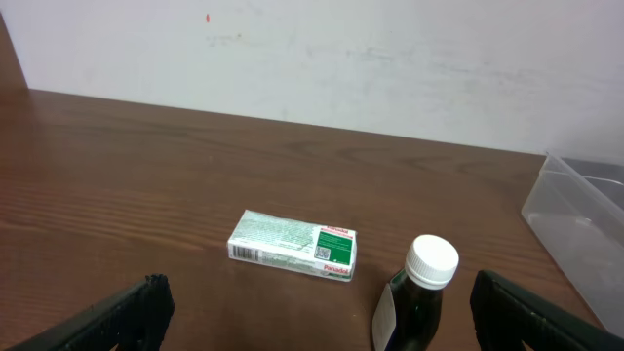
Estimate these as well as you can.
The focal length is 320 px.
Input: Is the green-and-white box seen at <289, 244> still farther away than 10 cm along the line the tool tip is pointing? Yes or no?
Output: Yes
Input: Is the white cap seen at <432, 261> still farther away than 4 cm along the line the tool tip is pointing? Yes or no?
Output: Yes
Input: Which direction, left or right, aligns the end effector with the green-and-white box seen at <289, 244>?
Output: The answer is left.
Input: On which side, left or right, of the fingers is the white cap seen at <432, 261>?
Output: The answer is right.
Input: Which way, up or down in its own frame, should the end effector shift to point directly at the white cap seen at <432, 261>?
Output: To aim directly at the white cap seen at <432, 261>, the end effector must shift, in its own frame, down.
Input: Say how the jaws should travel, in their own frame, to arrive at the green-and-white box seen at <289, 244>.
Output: The gripper should go 2.4 cm left, 12.1 cm down and 17.4 cm forward.
